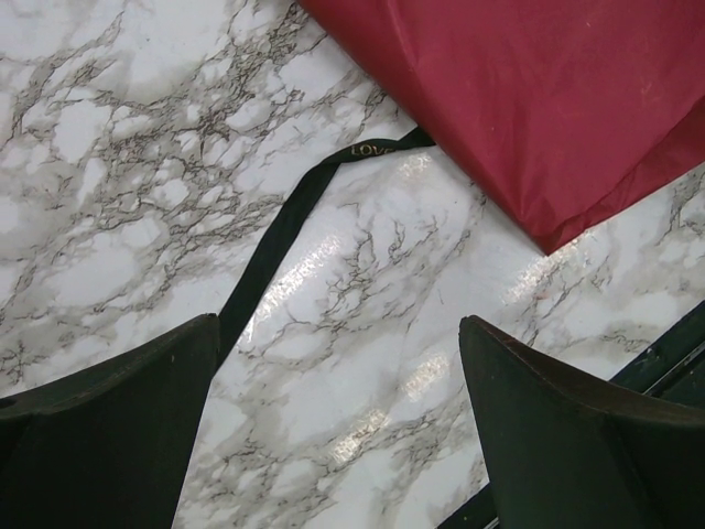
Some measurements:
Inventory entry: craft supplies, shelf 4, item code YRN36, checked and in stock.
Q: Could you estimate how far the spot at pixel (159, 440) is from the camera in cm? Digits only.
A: 10.6
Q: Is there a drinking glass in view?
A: No, there isn't
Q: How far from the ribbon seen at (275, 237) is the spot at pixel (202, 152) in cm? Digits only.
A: 9.5
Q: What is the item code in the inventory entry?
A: The item code is YRN36.
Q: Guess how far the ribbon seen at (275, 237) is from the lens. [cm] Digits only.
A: 36.1
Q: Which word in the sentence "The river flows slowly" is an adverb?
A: The adverb in that sentence is "slowly".
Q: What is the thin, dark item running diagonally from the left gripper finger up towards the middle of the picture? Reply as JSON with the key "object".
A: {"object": "ribbon"}
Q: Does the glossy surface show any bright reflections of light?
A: Yes, several bright patches
